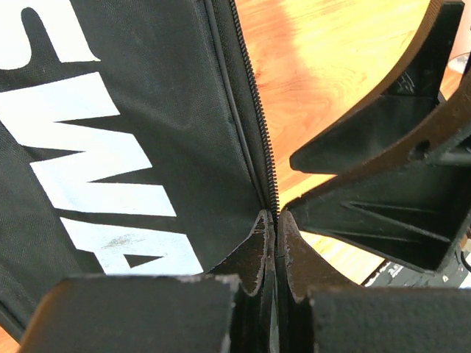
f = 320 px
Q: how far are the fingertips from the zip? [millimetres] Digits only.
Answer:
46
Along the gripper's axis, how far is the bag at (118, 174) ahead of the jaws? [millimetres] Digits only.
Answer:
23
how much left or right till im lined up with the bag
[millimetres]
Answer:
left by 80
